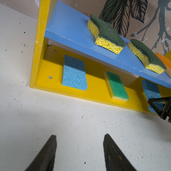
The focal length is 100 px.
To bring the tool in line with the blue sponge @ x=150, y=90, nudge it right.
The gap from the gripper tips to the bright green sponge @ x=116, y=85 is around 29.0 centimetres.
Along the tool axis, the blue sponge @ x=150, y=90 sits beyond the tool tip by 25.3 centimetres.
